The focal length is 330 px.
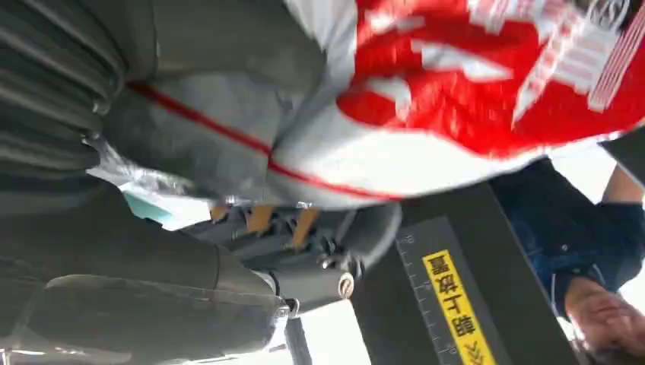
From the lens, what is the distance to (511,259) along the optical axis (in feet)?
0.858

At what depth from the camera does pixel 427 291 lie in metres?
0.264

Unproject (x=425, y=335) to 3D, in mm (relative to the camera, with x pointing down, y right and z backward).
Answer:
(117, 80, -254)

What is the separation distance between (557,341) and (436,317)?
8.6 centimetres

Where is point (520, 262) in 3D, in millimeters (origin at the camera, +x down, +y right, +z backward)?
(62, 157, -260)

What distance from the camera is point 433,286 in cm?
26.4

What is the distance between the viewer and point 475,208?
277mm

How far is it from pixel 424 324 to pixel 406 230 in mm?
75

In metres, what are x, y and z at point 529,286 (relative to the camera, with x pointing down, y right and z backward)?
(0.079, 0.161, -0.254)

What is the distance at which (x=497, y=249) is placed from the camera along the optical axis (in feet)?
0.870

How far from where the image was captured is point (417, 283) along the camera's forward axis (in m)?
0.267

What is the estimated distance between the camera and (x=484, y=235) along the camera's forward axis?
0.886 ft

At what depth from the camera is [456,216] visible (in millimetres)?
278

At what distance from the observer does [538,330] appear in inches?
9.59
